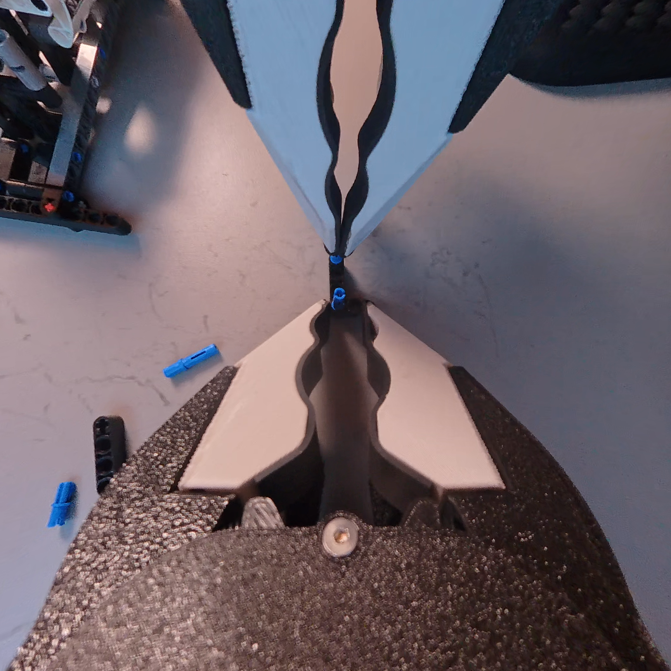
(1) Depth estimate for the small black beam at [337, 278], please. In cm, please.
Solution: The small black beam at [337, 278] sits about 15.0 centimeters away.
(2) Depth estimate for the loose blue pin at [191, 360], please. In cm, please.
Solution: Maybe 14.2 centimeters.
(3) How far away from the viewer does the pale table at [541, 330] sit (cm)?
Solution: I'd estimate 15.7 centimeters.
